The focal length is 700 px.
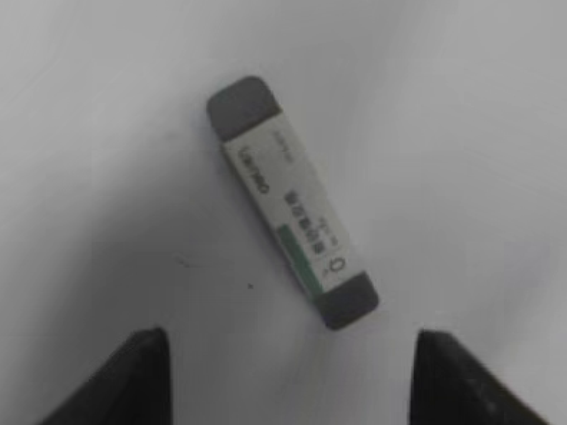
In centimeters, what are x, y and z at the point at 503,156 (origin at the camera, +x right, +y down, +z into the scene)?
(5.7, -1.4, 18.2)

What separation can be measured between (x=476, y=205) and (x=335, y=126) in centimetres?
4.4

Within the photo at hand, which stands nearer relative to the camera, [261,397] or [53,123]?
[53,123]

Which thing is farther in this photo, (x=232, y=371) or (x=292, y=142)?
(x=232, y=371)

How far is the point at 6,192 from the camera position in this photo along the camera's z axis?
0.163 metres

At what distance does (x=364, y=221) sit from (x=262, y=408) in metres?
0.057

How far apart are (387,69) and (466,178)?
35 mm

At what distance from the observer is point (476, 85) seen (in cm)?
17.6

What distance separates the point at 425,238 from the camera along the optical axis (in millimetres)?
184

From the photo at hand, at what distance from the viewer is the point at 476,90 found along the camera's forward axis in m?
0.177

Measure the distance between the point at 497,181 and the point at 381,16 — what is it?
53 mm

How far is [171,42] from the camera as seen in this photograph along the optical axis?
0.161 m

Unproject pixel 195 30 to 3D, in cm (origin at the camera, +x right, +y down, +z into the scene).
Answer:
(-2.0, -4.2, 16.1)

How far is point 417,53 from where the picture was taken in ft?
0.563

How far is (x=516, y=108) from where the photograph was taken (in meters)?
0.179

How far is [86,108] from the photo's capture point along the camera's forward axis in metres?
0.162

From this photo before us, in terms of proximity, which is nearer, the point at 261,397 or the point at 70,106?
the point at 70,106

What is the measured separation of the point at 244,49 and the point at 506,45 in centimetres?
6.5

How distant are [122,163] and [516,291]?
4.31 inches

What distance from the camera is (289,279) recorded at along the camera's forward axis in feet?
0.593

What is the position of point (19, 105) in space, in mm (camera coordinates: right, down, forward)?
(-60, -24, 159)
